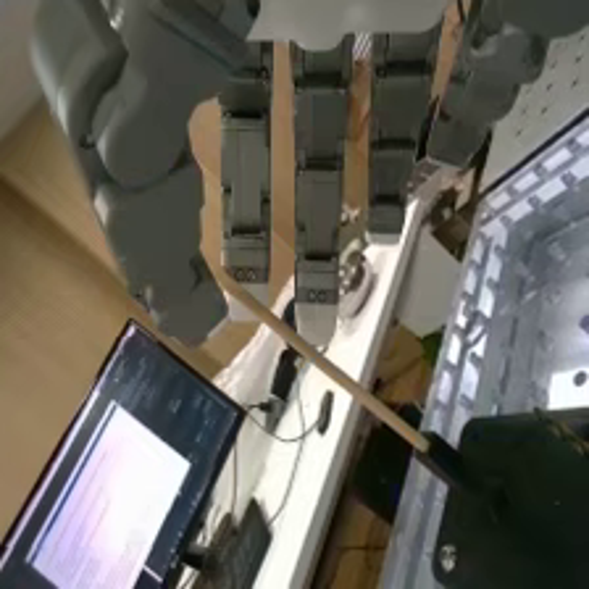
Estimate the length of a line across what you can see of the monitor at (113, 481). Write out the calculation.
True size: about 32.2 cm
Opposite edges: (58, 450), (195, 528)
Apparent size = sqrt((195 - 58)^2 + (528 - 450)^2) = 158 px
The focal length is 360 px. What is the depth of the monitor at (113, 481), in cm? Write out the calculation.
Depth = focal length * true size / apparent size = 360 * 32.2 / 158 = 73.4 cm
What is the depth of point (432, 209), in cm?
203.4
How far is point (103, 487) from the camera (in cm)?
76.8
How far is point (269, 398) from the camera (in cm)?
96.1
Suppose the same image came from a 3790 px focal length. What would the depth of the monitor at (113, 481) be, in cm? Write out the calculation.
Depth = focal length * true size / apparent size = 3790 * 32.2 / 158 = 772.4 cm
